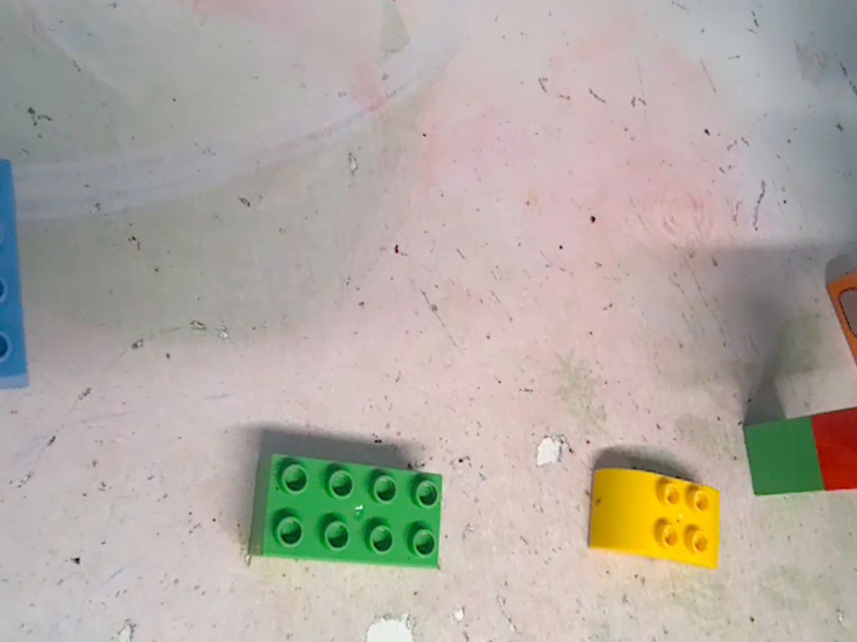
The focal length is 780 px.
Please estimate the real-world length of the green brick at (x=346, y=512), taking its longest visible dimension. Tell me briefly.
The object referred to as the green brick at (x=346, y=512) is roughly 6.3 cm long.

